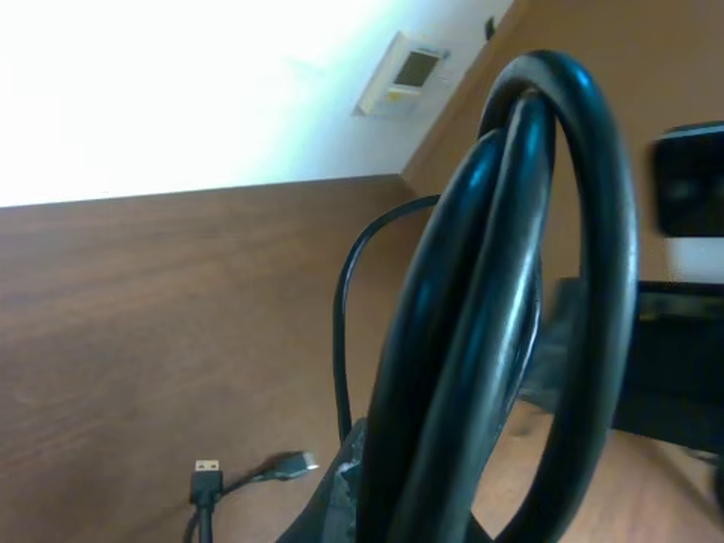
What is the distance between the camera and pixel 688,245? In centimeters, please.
Somewhere near 19.7 centimeters.
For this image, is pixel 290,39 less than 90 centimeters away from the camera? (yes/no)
Yes.
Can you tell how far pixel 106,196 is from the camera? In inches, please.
21.8 inches.
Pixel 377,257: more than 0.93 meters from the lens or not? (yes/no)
No.
